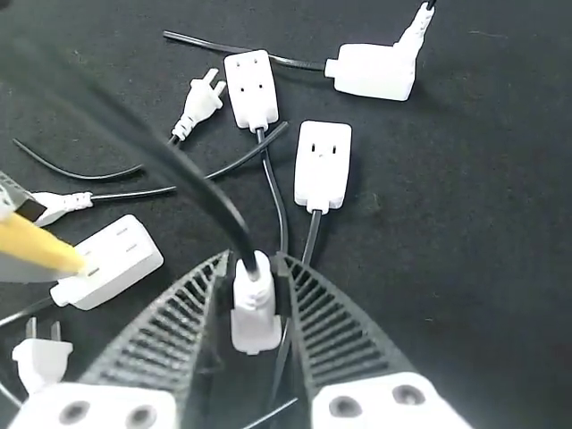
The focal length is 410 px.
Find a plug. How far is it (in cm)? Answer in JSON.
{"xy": [252, 313], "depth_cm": 11.9}
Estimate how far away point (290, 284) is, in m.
0.113
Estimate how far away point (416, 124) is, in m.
0.255
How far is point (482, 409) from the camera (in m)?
0.179
